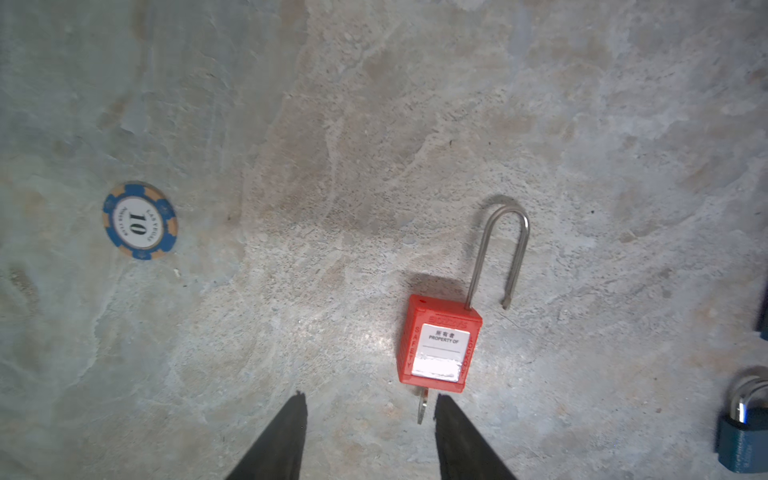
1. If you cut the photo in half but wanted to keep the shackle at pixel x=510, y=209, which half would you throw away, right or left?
Left
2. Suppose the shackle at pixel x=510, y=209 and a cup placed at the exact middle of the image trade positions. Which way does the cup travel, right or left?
Right
